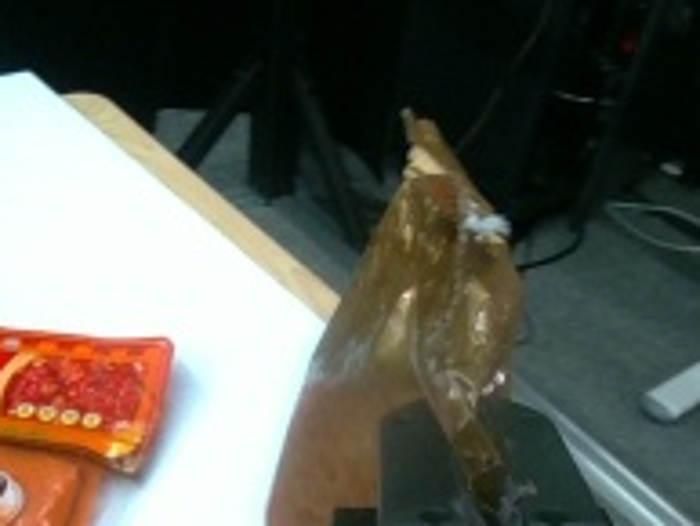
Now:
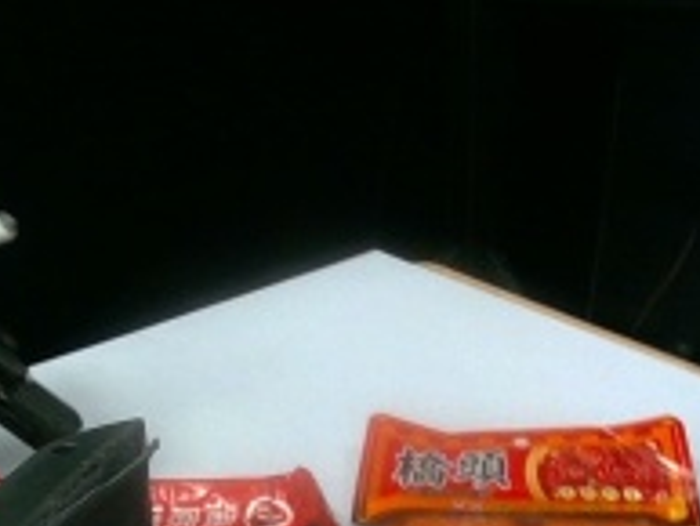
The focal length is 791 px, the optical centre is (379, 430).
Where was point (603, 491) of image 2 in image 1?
[64, 413]
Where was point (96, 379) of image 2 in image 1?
out of view
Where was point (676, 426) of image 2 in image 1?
[168, 350]
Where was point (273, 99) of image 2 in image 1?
out of view
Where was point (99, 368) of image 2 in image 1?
out of view
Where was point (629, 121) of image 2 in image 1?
out of view
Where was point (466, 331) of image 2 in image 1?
[60, 194]
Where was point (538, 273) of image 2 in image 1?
[345, 105]
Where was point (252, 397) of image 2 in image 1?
out of view
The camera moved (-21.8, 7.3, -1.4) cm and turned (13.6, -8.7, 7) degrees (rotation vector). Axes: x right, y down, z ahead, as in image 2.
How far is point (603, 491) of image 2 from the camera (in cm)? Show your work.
Match in image 1: (64, 413)
Lens distortion: small
With the camera's turn undone = (64, 413) rotated by (-13.6, 8.7, -7) degrees = (201, 631)
Shift in x = 201 − 603 = -402 px
Pixels from centre = 201 − 379 = -178 px
Depth = (focal length × move right − pixels from centre × move ahead) ÷ shift = (791 × (-21.8) − (-178) × (-1.4)) ÷ (-402) = (-17243.8 − 249.2) ÷ (-402) = -17493 ÷ (-402) = 43.5 cm
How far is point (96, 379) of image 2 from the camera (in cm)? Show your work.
Match in image 1: out of view, so can't triangulate
Estimated depth ≈ 58.0 cm
